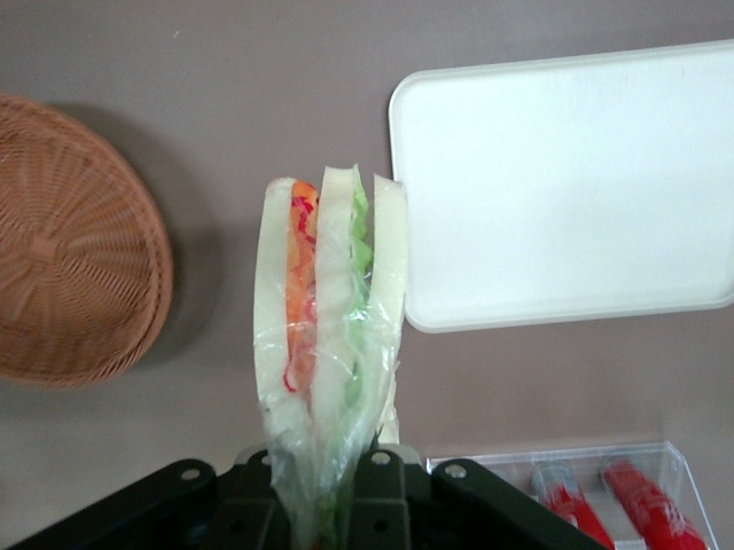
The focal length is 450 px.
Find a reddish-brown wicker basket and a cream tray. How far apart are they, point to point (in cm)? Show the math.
Reddish-brown wicker basket: pixel (71, 248), depth ≈ 46.5 cm
Cream tray: pixel (563, 182), depth ≈ 45.3 cm
Difference across the image ≈ 51.6 cm
Depth difference = 46.5 − 45.3 = 1.2 cm
Total distance = √(difference across the image² + depth difference²) = √(51.6² + 1.2²) = 51.6 cm
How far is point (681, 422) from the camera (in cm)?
54.7
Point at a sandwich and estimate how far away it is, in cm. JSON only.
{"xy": [332, 334], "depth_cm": 12.7}
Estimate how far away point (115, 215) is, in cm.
45.6
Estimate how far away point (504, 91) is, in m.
0.42
